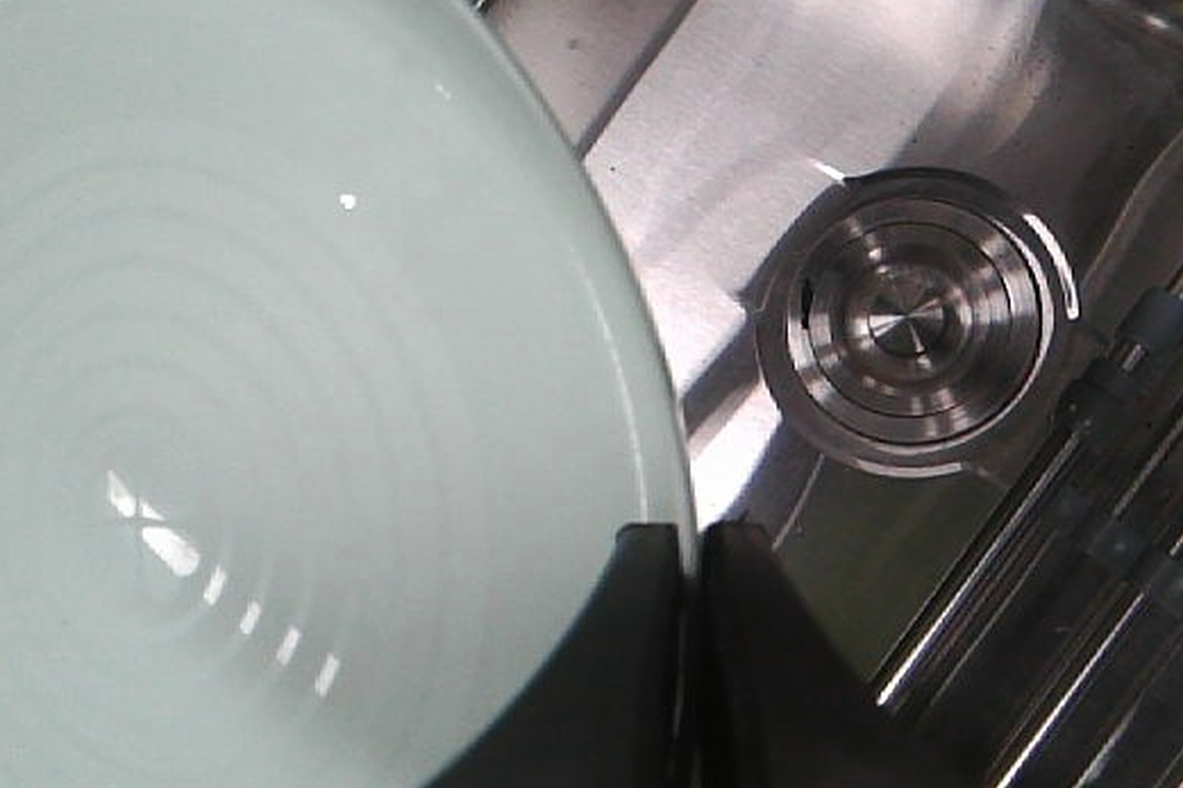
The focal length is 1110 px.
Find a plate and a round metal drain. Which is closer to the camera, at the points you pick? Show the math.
Plate: at (325, 416), depth ~ 14.6 cm
Round metal drain: at (907, 325), depth ~ 48.7 cm
Depths: 14.6 < 48.7
Closer: plate
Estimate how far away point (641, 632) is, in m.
0.09
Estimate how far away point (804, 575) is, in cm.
47.0
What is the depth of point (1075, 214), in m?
0.47
